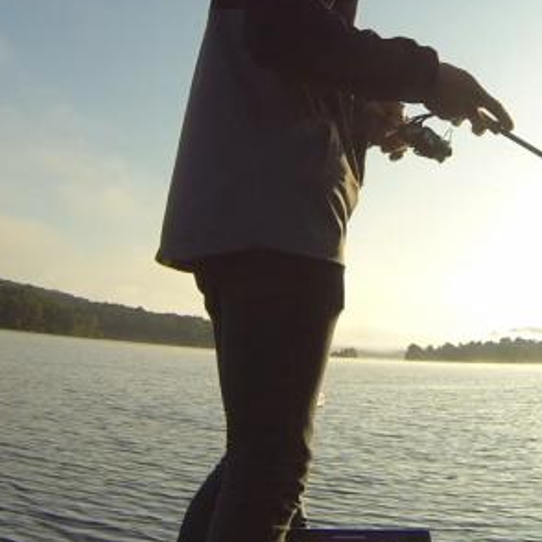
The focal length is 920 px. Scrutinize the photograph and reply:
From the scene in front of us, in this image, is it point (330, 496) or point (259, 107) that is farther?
point (330, 496)

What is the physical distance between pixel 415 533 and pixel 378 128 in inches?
72.7

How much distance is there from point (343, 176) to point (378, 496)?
54.9ft

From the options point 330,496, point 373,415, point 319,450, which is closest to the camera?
point 330,496

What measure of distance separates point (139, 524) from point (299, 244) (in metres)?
13.6

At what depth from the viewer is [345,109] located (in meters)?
2.72

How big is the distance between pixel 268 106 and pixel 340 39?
0.28m

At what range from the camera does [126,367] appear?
82.8 metres

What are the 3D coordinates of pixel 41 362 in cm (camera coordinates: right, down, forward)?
(-1718, 674, 7428)

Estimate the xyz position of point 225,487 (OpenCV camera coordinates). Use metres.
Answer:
(-0.11, 0.58, 2.58)

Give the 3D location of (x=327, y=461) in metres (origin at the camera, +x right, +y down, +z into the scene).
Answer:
(1.47, 4.81, 24.03)

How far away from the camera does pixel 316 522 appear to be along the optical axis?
1437 centimetres

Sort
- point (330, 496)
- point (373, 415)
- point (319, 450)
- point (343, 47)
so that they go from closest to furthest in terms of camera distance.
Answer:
point (343, 47)
point (330, 496)
point (319, 450)
point (373, 415)

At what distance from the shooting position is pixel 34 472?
2053 cm

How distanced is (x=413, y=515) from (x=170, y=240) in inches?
582

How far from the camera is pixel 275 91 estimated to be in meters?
2.55

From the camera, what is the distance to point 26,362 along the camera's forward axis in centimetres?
7139

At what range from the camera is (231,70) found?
8.67 ft

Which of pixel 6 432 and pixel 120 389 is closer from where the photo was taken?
pixel 6 432

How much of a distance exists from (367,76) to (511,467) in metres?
23.5

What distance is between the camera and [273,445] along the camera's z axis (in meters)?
2.53

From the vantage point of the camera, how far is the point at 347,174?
267 cm

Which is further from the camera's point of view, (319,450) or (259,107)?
(319,450)
